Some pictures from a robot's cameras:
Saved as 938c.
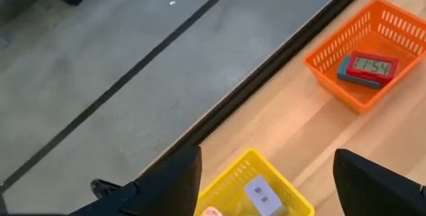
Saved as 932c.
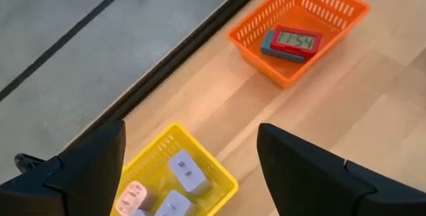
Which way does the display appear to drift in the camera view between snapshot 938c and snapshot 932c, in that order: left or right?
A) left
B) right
A
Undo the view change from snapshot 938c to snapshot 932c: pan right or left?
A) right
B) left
B
